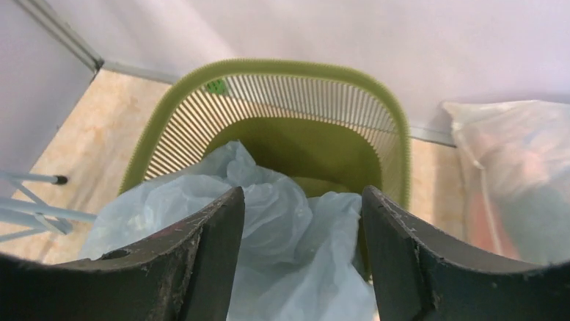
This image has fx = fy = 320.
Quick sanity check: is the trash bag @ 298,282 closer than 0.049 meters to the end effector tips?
No
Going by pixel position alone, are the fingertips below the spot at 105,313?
No
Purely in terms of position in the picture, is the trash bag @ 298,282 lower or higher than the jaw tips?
Lower
